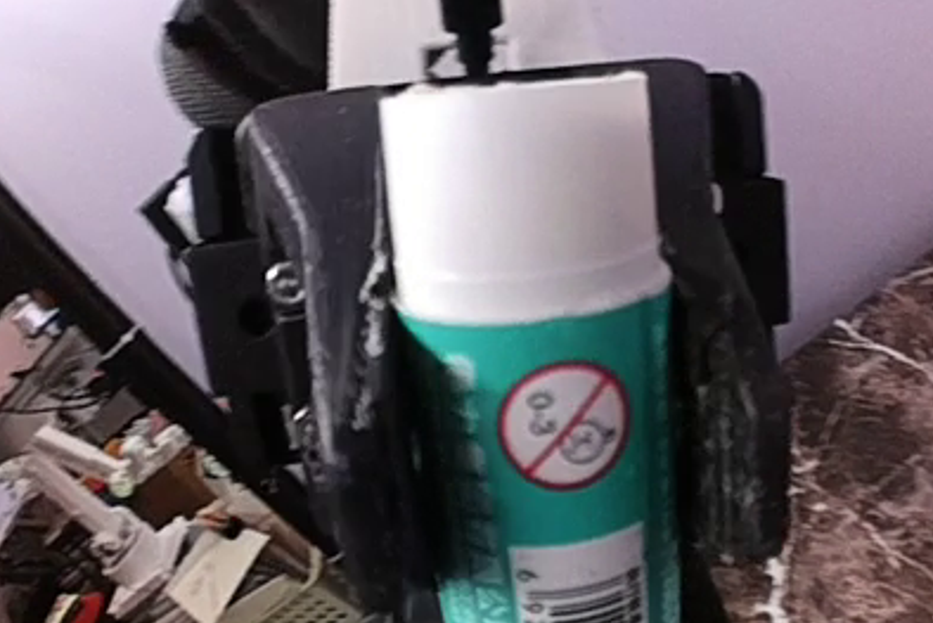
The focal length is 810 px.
**4.5 cm of clearance, enough for the small white cap seen at (522, 183)? Format: JSON**
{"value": true}

